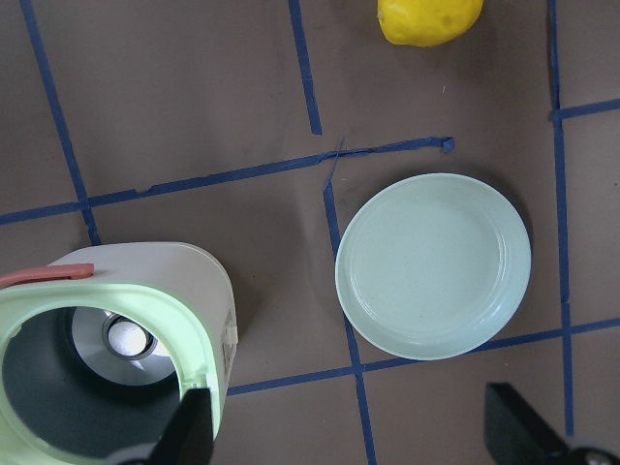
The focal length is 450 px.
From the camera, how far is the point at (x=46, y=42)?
41.4 centimeters
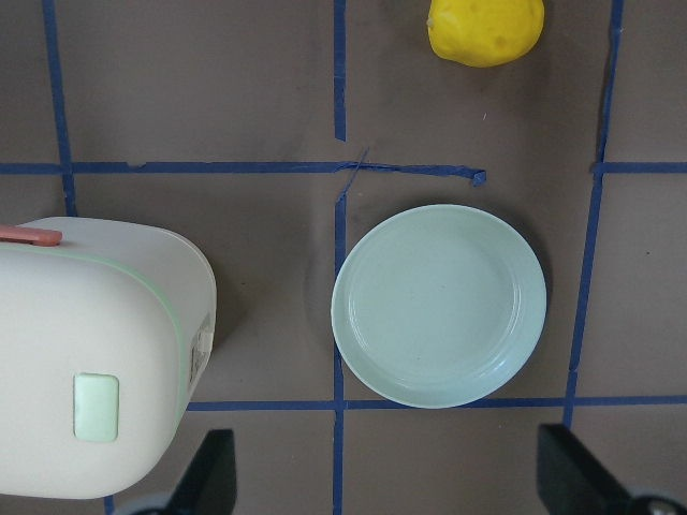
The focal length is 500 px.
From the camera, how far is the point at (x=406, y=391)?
48.6 centimeters
